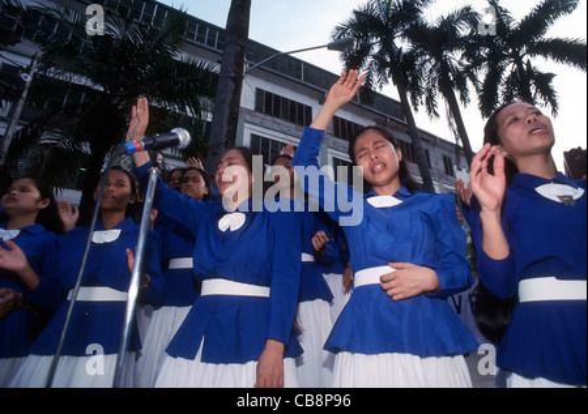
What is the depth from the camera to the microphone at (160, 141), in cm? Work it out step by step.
Edge pixels: (120, 146), (191, 139)
Real size across the line of sight: about 40.2 cm
Size in the image = sqrt((191 - 120)^2 + (146 - 139)^2) = 71 px
Focal length: about 340 px
Distance from the camera = focal length * real size / size in the image = 340 * 40.2 / 71 = 192.5 cm
